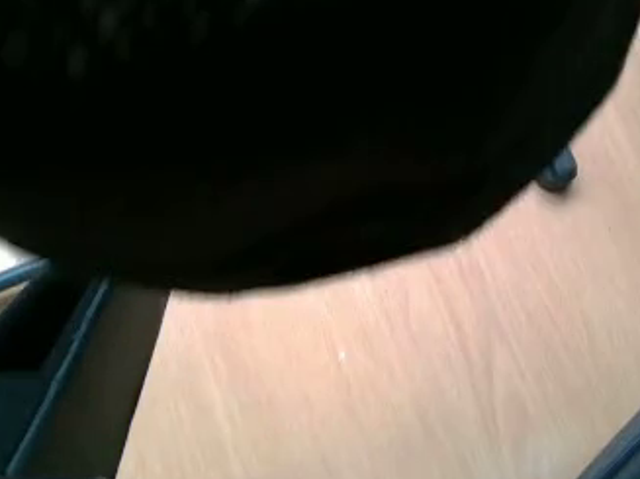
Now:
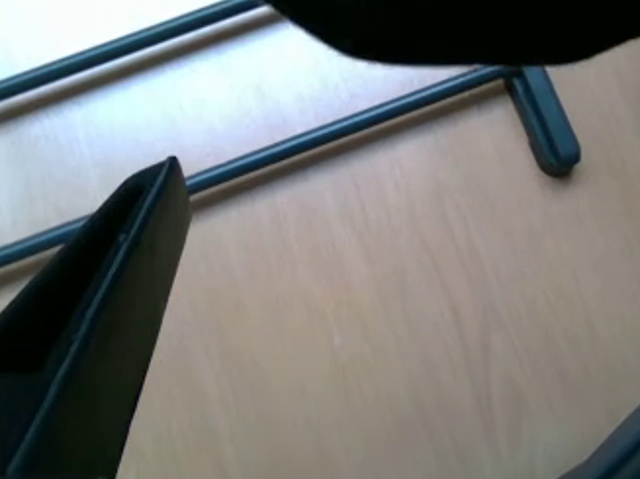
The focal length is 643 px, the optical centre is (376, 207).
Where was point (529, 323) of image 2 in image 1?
[530, 336]
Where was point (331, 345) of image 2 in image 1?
[336, 359]
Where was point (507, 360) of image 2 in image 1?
[510, 373]
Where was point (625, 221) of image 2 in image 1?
[622, 235]
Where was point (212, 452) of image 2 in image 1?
[219, 468]
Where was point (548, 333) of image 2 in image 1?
[550, 345]
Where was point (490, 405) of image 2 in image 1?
[493, 418]
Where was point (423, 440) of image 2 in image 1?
[428, 454]
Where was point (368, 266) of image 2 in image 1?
[372, 282]
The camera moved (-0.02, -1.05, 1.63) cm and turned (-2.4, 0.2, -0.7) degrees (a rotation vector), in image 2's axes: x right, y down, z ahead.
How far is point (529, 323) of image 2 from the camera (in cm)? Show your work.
Match in image 1: (530, 336)
Lens distortion: small
With the camera's turn undone = (530, 336) rotated by (2.4, -0.2, 0.7) degrees = (525, 310)
Shift in y = 310 - 323 = -13 px
Pixels from centre = 310 - 207 = 103 px
Depth = (focal length × move down - pixels from centre × move ahead) / shift = (643 × (-1.05) - 103 × 1.63) / (-13) = (-675.15 - 167.89) / (-13) = -843.04 / (-13) = 64.8 cm
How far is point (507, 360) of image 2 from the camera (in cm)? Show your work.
Match in image 1: (510, 373)
Lens distortion: small
With the camera's turn undone = (510, 373) rotated by (2.4, -0.2, 0.7) degrees = (504, 346)
Shift in y = 346 - 360 = -14 px
Pixels from centre = 346 - 207 = 139 px
Depth = (focal length × move down - pixels from centre × move ahead) / shift = (643 × (-1.05) - 139 × 1.63) / (-14) = (-675.15 - 226.57) / (-14) = -901.72 / (-14) = 64.4 cm
